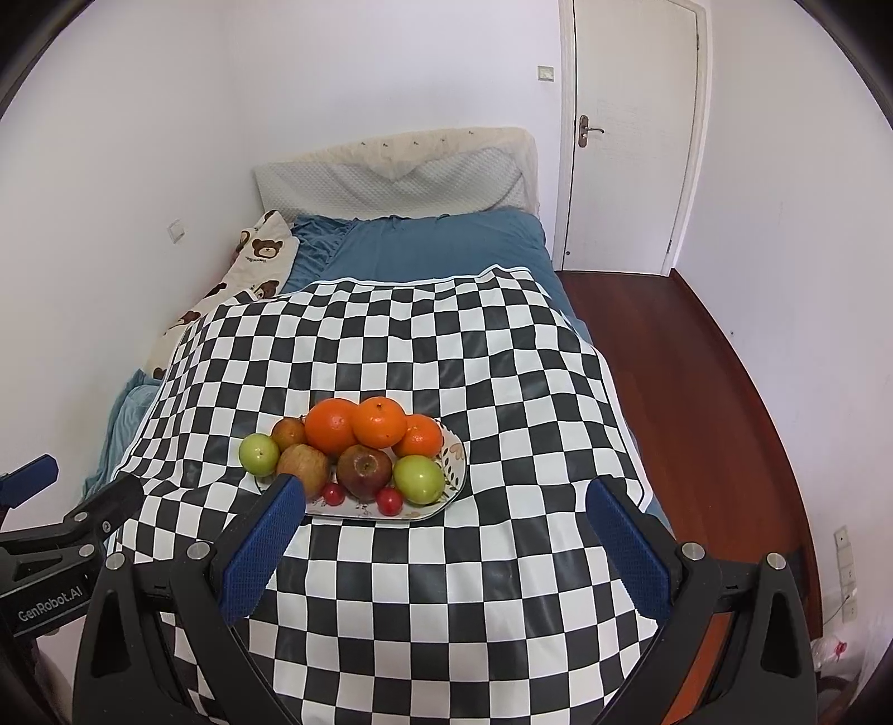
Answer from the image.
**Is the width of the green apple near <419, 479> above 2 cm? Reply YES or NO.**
YES

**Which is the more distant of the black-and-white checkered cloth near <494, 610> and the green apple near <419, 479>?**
The green apple is more distant.

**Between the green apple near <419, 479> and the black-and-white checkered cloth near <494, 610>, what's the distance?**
It's about 16.2 cm.

